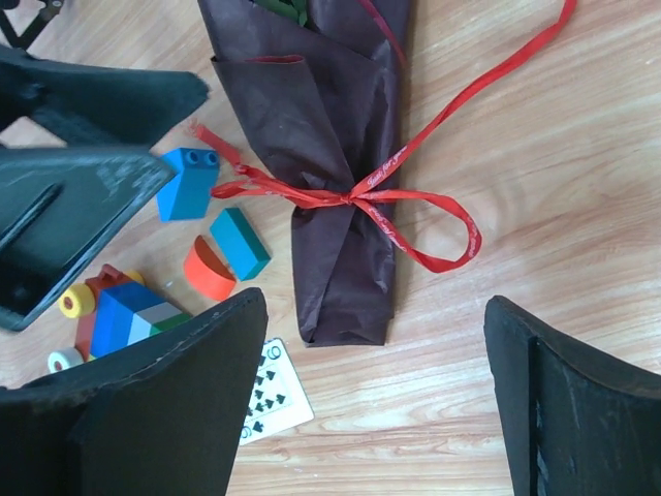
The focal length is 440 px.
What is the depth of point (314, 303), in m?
0.26
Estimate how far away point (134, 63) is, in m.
0.38
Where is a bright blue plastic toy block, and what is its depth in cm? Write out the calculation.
Position in the image: (248, 257)
Opposite edges: (221, 214), (258, 274)
Span in pixels = sqrt((258 - 221)^2 + (274 - 214)^2) = 70 px
Real span ≈ 5.3 cm
Depth = focal length * real span / span in pixels = 440 * 5.3 / 70 = 33.3 cm
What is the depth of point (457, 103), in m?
0.24
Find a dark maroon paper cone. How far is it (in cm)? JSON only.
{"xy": [314, 100], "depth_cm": 22.3}
